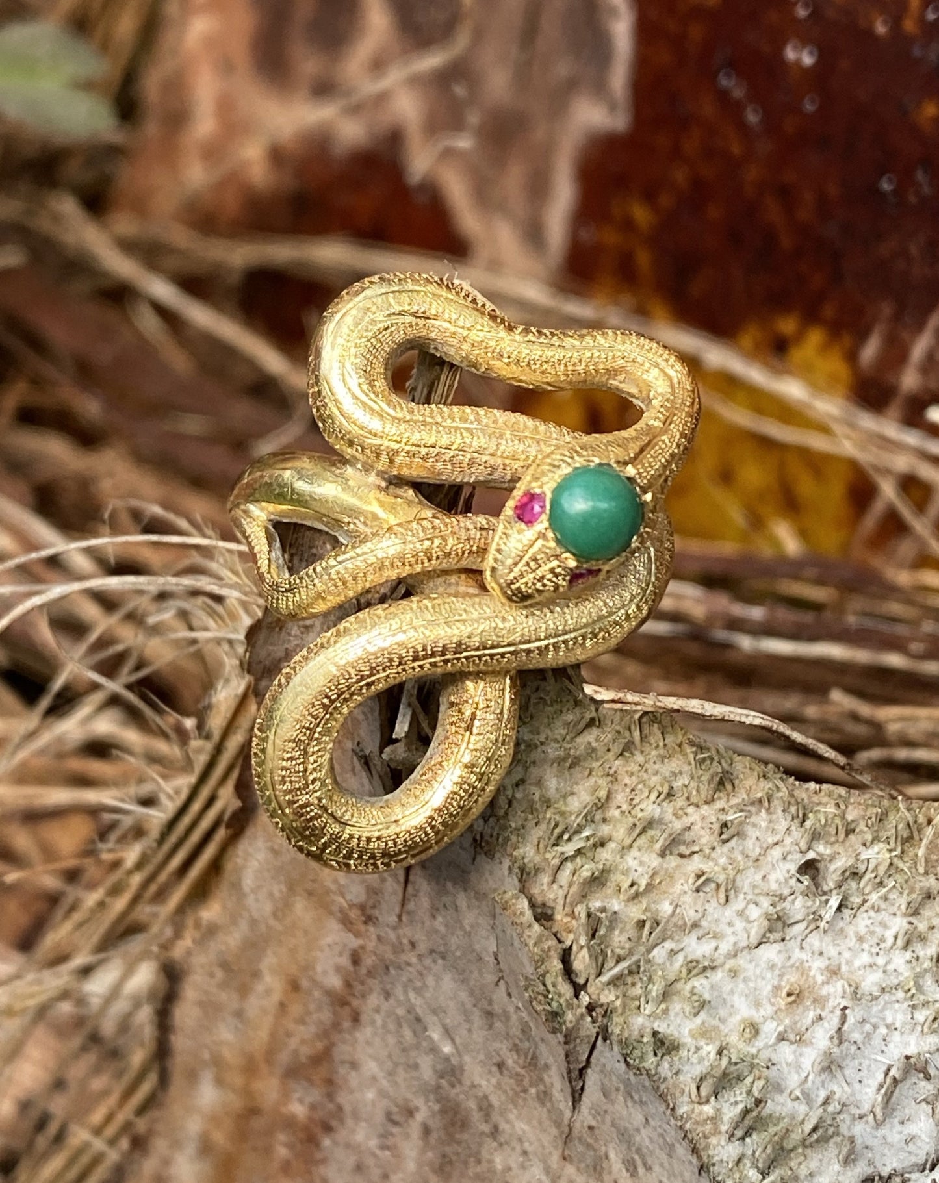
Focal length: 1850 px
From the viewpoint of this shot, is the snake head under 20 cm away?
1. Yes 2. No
1
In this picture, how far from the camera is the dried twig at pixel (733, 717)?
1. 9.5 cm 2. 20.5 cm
1
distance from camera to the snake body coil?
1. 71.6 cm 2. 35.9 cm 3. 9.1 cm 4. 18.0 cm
3
